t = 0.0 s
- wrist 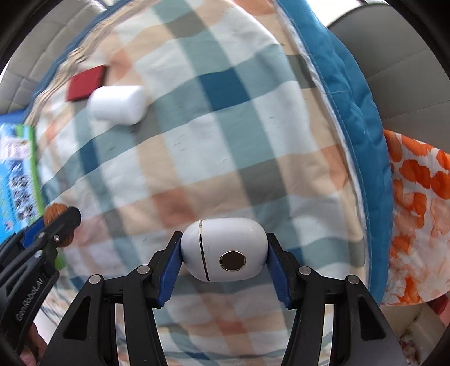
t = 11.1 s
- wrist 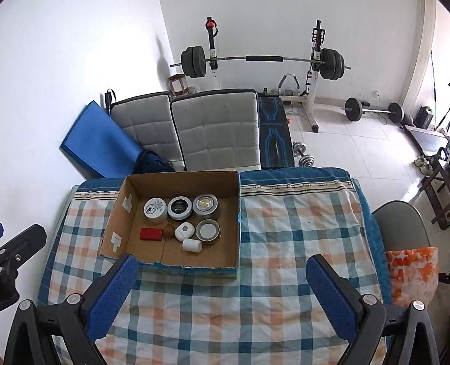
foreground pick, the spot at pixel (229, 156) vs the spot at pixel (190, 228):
the spot at pixel (190, 228)
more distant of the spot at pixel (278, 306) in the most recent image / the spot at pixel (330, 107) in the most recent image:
the spot at pixel (330, 107) in the most recent image
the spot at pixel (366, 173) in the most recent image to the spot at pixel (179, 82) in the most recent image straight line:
78 inches
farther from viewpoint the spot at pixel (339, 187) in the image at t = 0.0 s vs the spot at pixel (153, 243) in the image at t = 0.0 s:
the spot at pixel (153, 243) in the image at t = 0.0 s
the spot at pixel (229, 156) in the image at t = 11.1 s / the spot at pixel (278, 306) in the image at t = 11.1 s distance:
31 inches
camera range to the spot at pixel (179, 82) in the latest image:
73 inches
